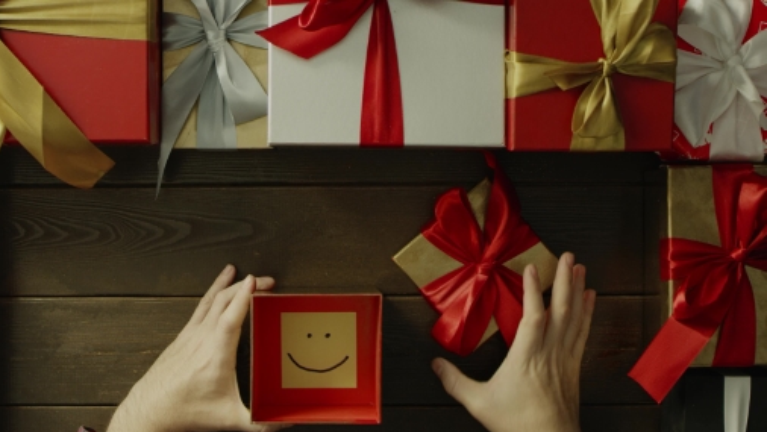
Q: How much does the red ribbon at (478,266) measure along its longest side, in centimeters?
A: 17.7
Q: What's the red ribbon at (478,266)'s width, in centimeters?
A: 9.3
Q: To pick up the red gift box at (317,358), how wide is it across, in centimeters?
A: 11.0
